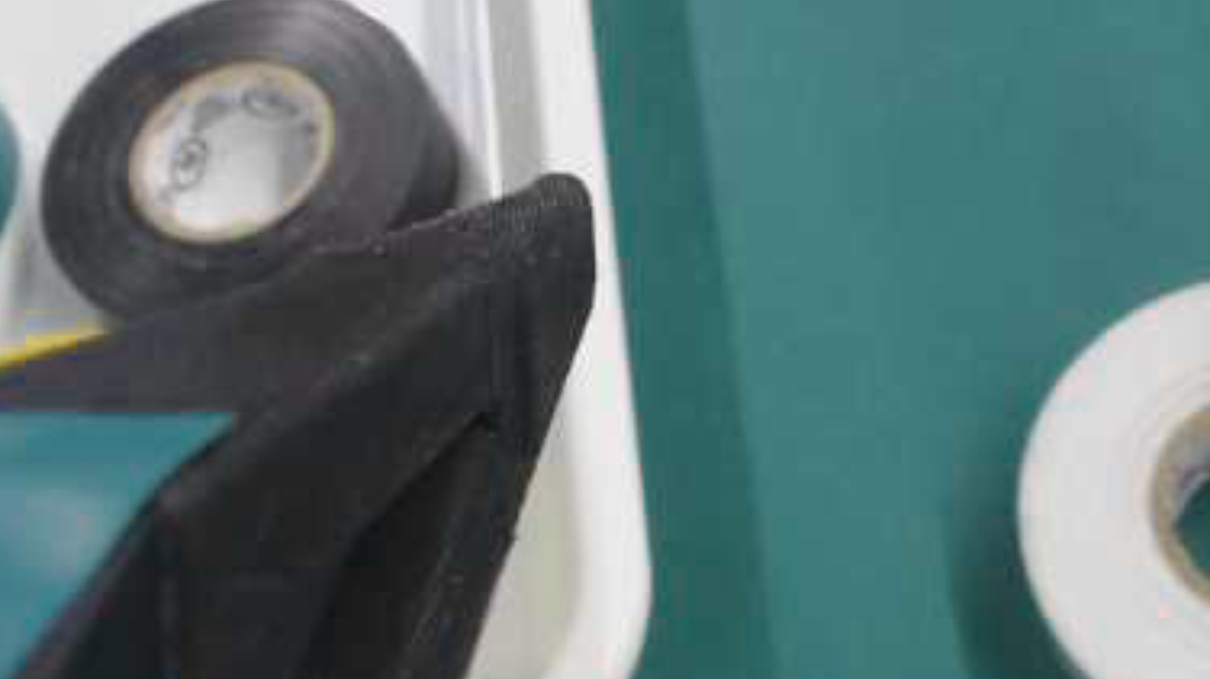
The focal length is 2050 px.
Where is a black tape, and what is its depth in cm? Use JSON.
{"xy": [390, 172], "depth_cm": 35.8}
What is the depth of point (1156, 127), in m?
0.36
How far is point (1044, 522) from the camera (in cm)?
30.9
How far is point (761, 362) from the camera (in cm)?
35.1
